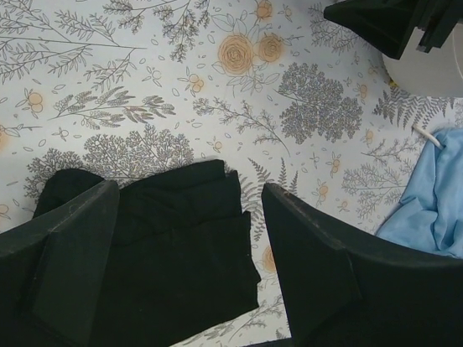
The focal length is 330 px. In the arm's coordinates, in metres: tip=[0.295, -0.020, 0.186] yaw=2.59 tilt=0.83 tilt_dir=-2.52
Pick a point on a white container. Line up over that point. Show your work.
White container: at (436, 74)
Where the gripper would land: (121, 146)
Offset right in the image ≈ 0.305 m
Offset up in the image ≈ 0.070 m
Image right, in the arm's axes = (cos(yaw), sin(yaw)) = (cos(2.59), sin(2.59)) = (-0.852, 0.524)
Image up, in the arm's axes = (-sin(yaw), cos(yaw)) = (-0.524, -0.852)
Move = offset right · image right + offset up · image up = 0.305 · (-0.852, 0.524) + 0.070 · (-0.524, -0.852) = (-0.297, 0.100) m
Goal = tip + move = (0.295, -0.020) + (-0.297, 0.100) = (-0.002, 0.080) m
Distance to move = √((-0.297)² + 0.100²) = 0.313 m
Lined up to begin with (within 0.02 m)? 0.313 ≥ 0.02, so no
